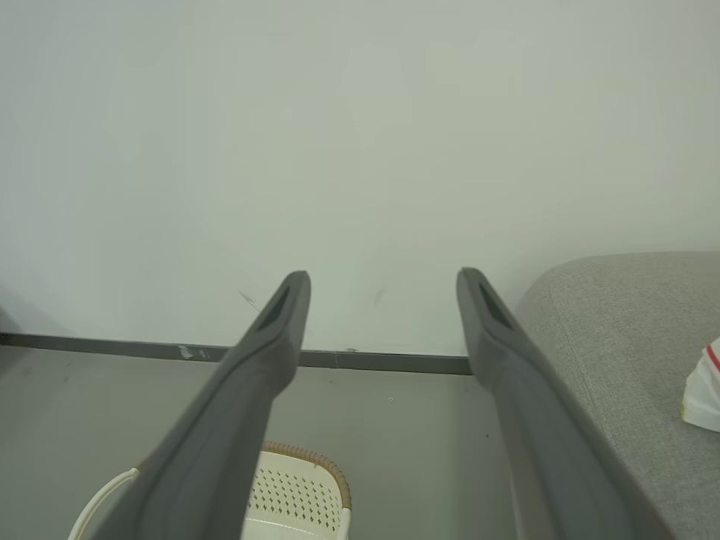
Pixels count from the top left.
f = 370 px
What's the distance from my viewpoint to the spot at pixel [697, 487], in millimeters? Around 195mm
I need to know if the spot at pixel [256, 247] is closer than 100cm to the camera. Yes
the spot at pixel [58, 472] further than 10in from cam Yes
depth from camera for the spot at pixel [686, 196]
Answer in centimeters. Around 45.2cm
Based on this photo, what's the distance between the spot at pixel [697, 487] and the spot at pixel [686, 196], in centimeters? Around 40.3cm
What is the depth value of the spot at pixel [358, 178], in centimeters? Around 53.1cm
